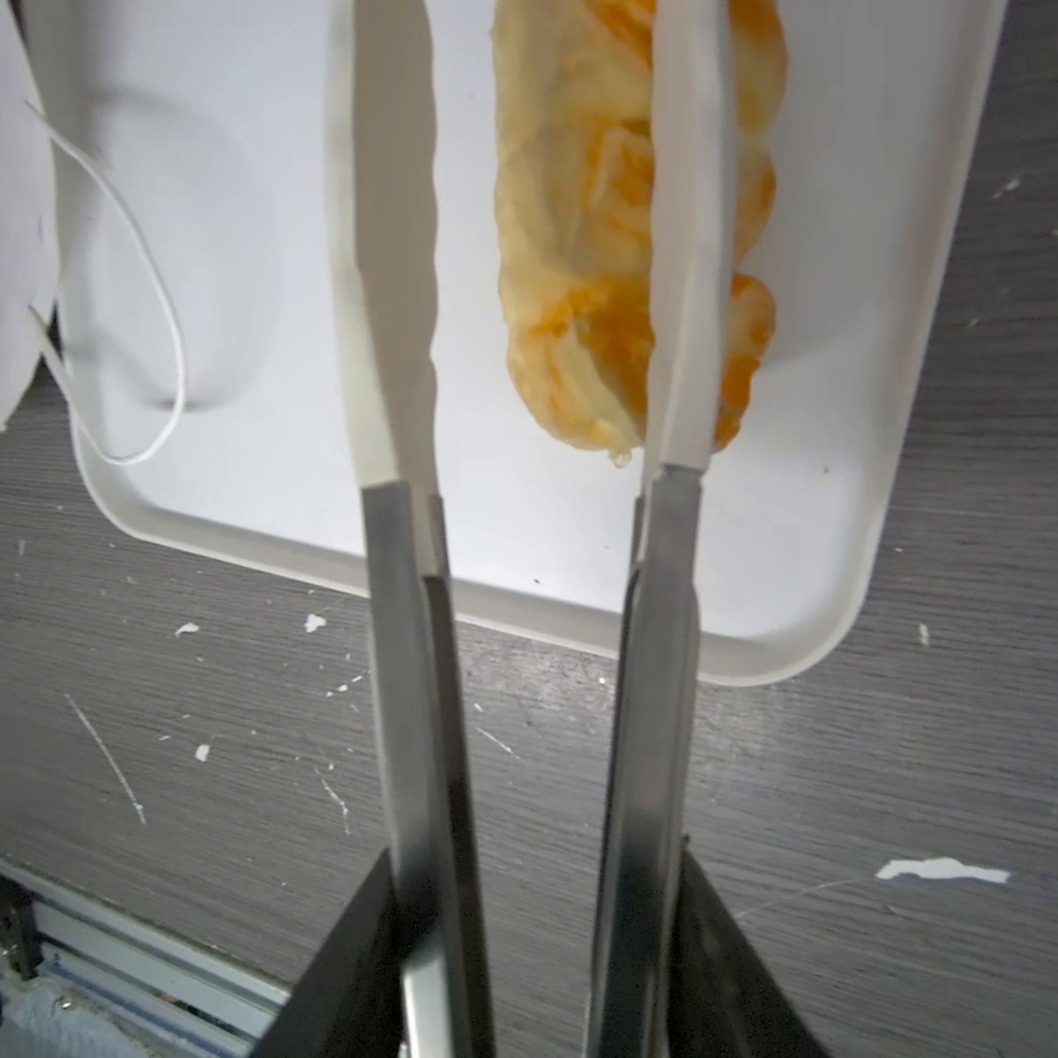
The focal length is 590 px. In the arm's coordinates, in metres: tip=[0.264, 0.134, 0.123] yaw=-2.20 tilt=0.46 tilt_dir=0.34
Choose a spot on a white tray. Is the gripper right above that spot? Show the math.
White tray: pixel (183, 90)
Going straight down, the gripper lands at: (530, 874)
Offset right in the picture ≈ -0.171 m
Offset up in the picture ≈ 0.170 m
Picture right, in the arm's axes = (cos(yaw), sin(yaw)) = (cos(-2.20), sin(-2.20)) = (-0.589, -0.808)
Picture up, in the arm's axes = (-sin(yaw), cos(yaw)) = (0.808, -0.589)
Move = offset right * picture right + offset up * picture up = -0.171 * (-0.589, -0.808) + 0.170 * (0.808, -0.589) = (0.238, 0.038) m
Target = tip + move = (0.264, 0.134) + (0.238, 0.038) = (0.502, 0.172) m
Length of the move = sqrt(0.238^2 + 0.038^2) = 0.241 m
Lined up (within 0.02 m)? 0.241 >= 0.02, so no
